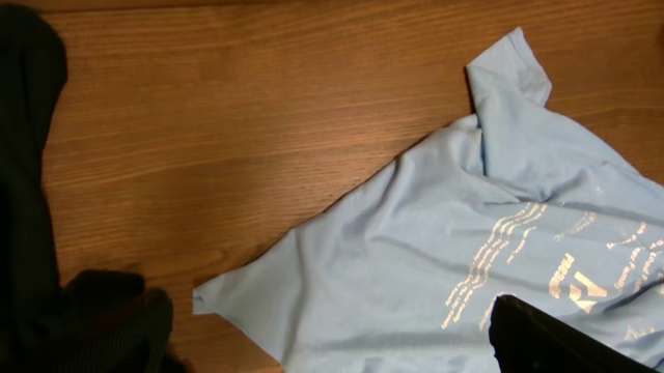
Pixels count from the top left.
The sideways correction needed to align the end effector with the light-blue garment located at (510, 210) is 20 cm to the right.
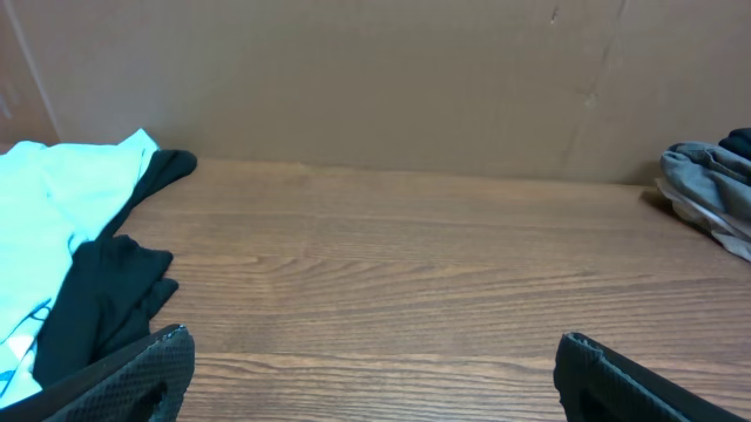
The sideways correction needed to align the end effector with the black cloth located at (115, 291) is 21 cm to the left.
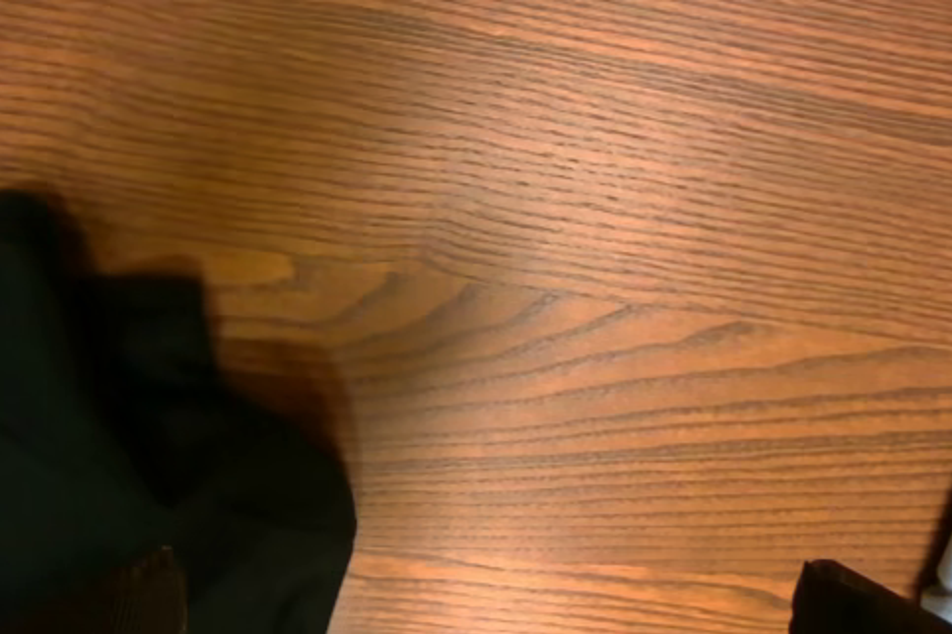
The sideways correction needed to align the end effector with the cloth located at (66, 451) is 15 cm to the left.
